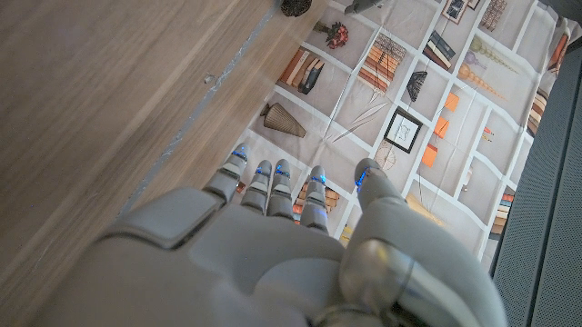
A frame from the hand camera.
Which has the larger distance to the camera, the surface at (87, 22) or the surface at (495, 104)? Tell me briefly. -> The surface at (495, 104) is the more distant one.
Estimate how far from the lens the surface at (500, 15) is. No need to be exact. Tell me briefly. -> 29 inches from the camera.
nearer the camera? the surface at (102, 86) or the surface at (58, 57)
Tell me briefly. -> Should be the surface at (58, 57).
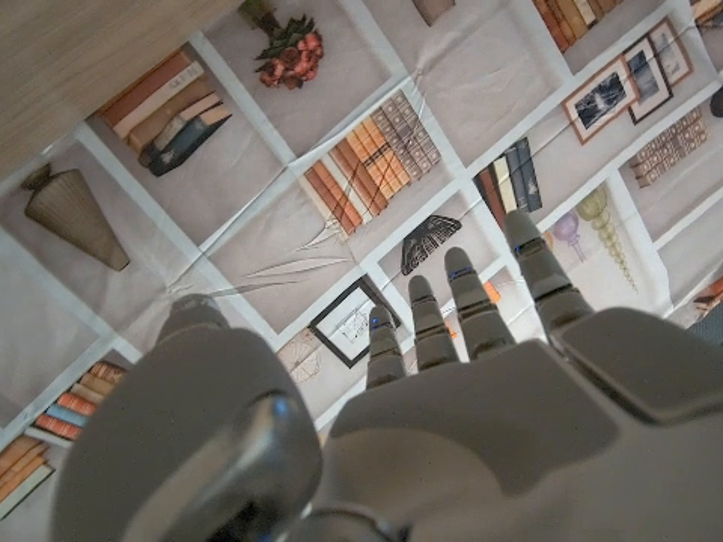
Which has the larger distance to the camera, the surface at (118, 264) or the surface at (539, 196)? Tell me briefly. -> The surface at (539, 196) is the more distant one.
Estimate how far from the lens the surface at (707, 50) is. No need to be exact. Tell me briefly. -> 21 inches from the camera.
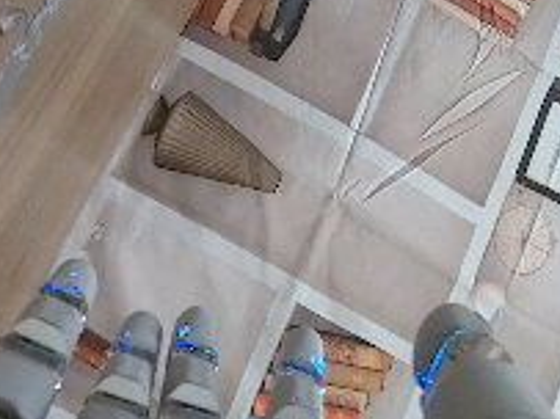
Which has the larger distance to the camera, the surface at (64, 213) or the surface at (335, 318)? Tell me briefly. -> The surface at (335, 318) is the more distant one.
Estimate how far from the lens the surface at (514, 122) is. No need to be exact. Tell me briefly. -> 27 inches from the camera.
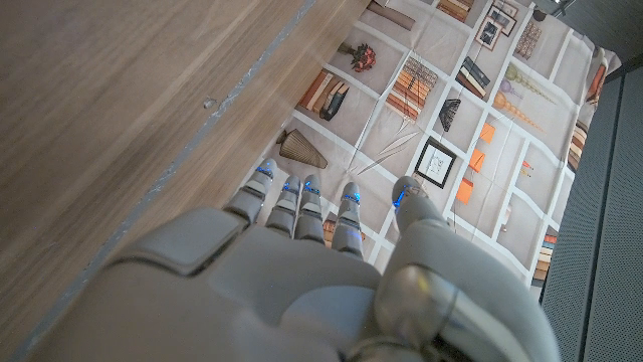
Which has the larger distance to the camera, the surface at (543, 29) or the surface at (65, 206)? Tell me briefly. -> The surface at (543, 29) is the more distant one.
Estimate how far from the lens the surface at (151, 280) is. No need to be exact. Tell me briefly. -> 2 inches from the camera.
